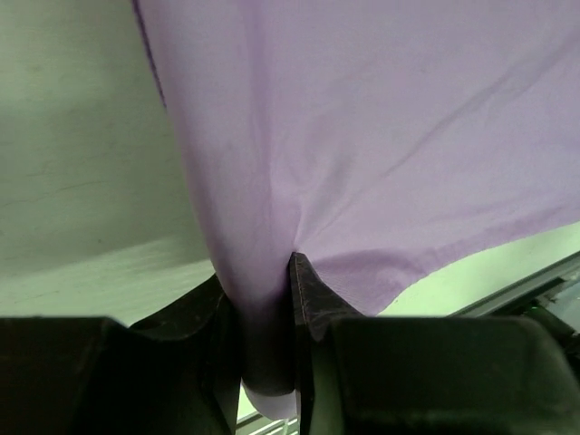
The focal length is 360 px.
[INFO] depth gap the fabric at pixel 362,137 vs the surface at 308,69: 0.029 meters
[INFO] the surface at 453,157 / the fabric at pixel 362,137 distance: 0.079 meters
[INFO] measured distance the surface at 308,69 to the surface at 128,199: 0.085 meters
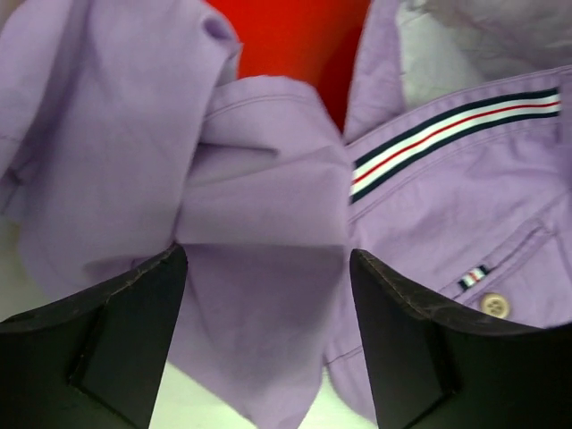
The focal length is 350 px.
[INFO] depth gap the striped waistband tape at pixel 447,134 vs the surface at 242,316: 0.027 meters
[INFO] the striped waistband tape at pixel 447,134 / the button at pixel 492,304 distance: 0.101 meters
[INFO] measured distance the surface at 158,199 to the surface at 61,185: 0.049 meters
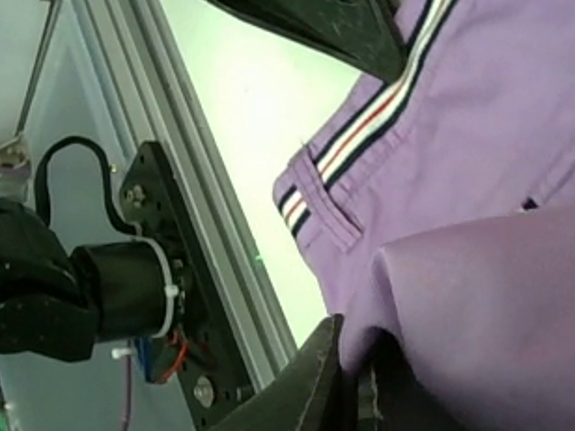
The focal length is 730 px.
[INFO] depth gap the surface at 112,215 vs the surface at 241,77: 0.074 meters
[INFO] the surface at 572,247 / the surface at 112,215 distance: 0.407 meters
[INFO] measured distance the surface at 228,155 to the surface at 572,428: 0.347 meters
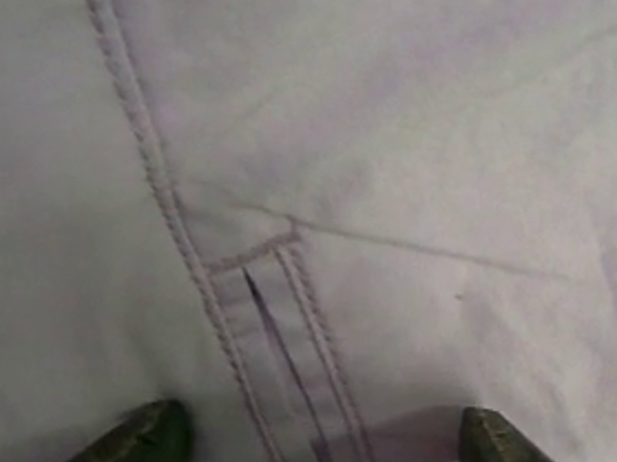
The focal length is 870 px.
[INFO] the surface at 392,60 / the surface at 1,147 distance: 0.056 meters
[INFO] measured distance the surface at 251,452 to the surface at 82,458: 0.037 meters
